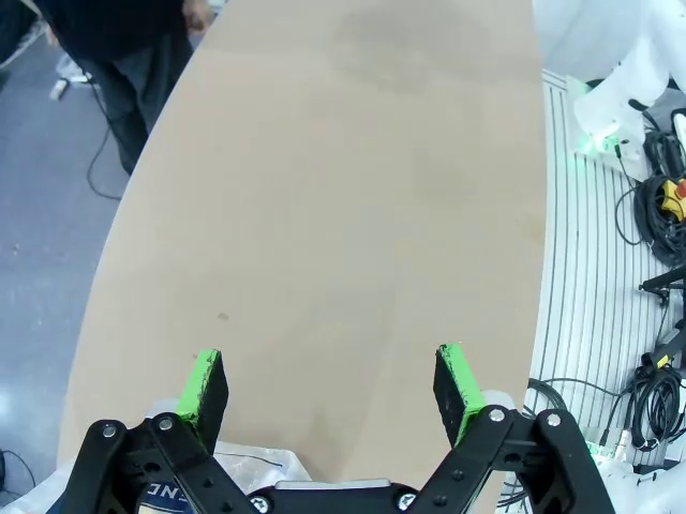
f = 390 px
is the point at column 27, row 397 nearer to camera compared to the point at column 438, row 462
No
The point at column 334, row 334 vs the point at column 129, row 144: is the first one nearer the camera?
Yes
What depth would a depth sensor at the camera report for the point at column 14, row 180?
1331 mm
Tell me how far it is between the point at column 334, row 334 and the point at column 637, row 91.
770 mm
camera to the point at column 412, row 195 distance pls
516 mm
From this vantage point, how far off is the point at column 637, row 91?
579 mm
